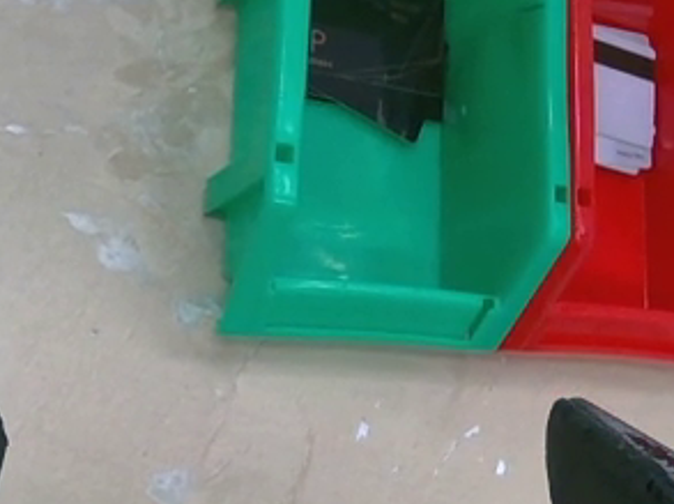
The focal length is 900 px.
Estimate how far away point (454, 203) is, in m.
0.397
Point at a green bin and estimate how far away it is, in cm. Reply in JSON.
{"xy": [371, 238], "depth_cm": 39.1}
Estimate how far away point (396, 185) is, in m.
0.399
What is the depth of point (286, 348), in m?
0.367
